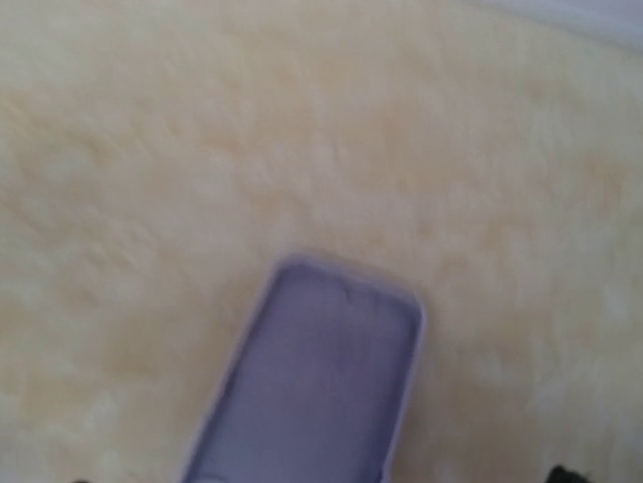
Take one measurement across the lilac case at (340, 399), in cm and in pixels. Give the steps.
Physical span ≈ 7.7 cm
Edge pixels: (231, 363), (400, 420)
Apparent span = √((400 − 231)² + (420 − 363)²) = 178 px
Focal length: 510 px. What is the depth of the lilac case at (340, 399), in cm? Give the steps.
Distance from the camera = focal length × physical span ÷ apparent span = 510 × 7.7 ÷ 178 = 22.1 cm
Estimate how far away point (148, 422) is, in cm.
20.0
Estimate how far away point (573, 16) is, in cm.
41.9
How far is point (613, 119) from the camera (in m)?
0.34
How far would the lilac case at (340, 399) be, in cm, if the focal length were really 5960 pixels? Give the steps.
Distance from the camera = focal length × physical span ÷ apparent span = 5960 × 7.7 ÷ 178 = 257.8 cm
